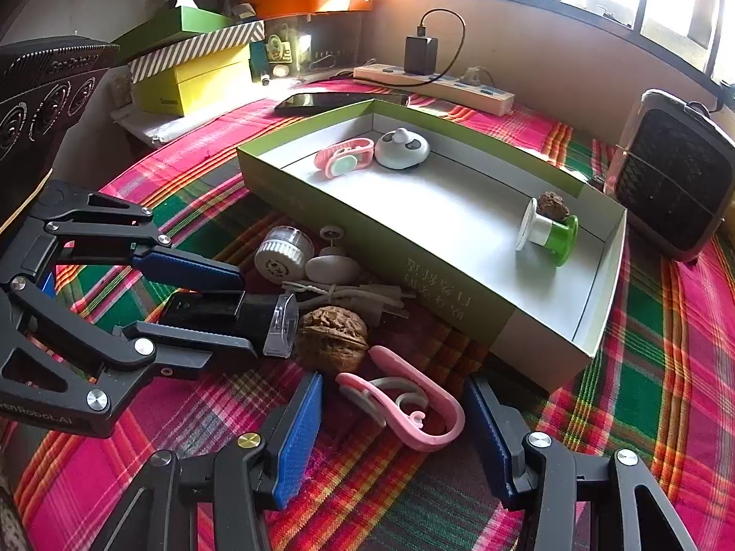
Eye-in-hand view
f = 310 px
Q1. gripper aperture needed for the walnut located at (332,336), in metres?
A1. 0.03 metres

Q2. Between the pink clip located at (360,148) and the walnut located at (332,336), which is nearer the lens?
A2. The walnut

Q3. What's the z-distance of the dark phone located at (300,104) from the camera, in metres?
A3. 0.31 metres

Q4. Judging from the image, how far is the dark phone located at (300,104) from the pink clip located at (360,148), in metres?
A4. 0.17 metres

